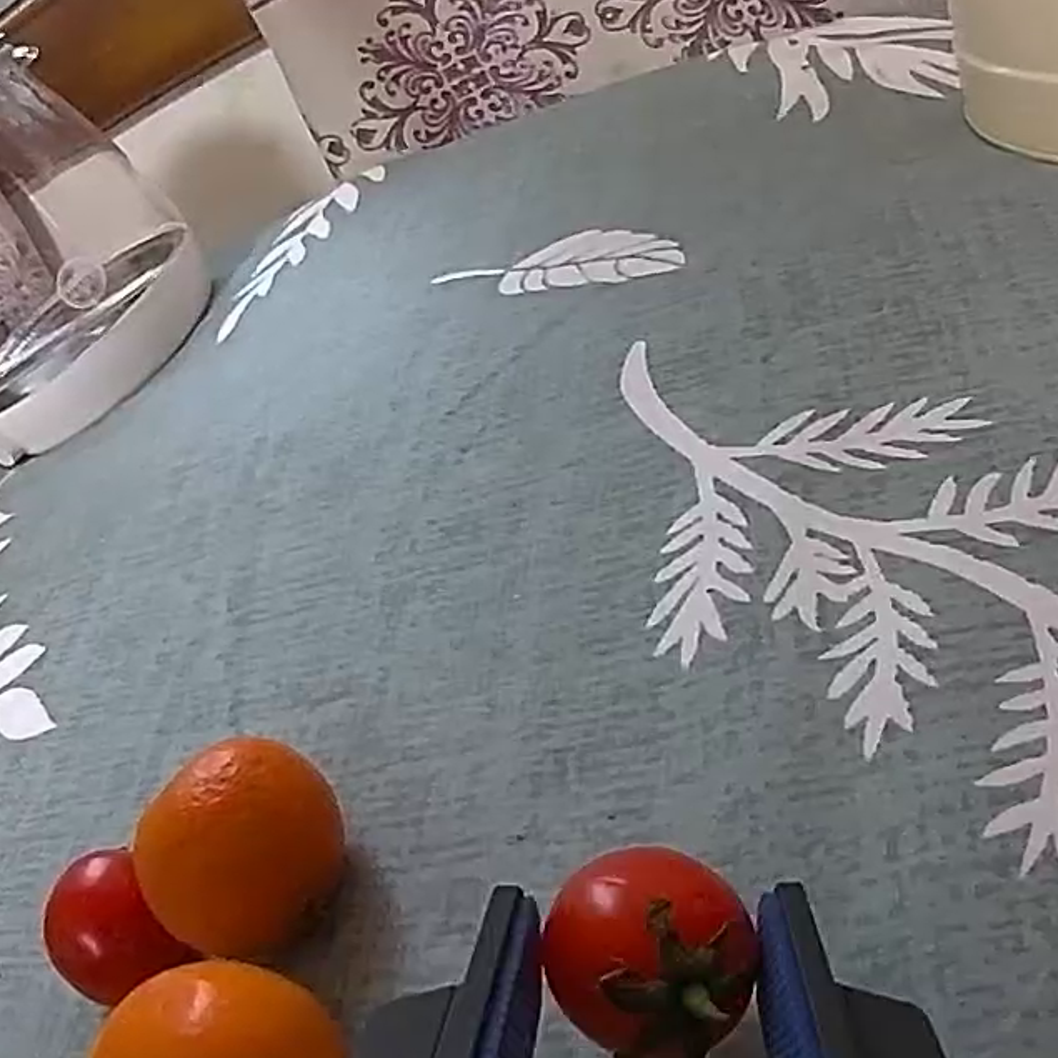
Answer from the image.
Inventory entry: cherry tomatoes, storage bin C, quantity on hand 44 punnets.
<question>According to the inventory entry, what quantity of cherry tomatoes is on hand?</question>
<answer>The quantity on hand is 44 punnets.</answer>
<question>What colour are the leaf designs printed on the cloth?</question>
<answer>White, with a pinkish tint</answer>
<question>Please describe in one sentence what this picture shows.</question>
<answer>A gripper holds a red tomato above a grey-green cloth with a white leaf pattern, with two orange fruits and another red item to the left and a clear container in the background.</answer>
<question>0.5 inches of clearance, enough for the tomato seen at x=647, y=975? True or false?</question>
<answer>false</answer>
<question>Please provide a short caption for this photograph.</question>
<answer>Gripper grasping a tomato</answer>
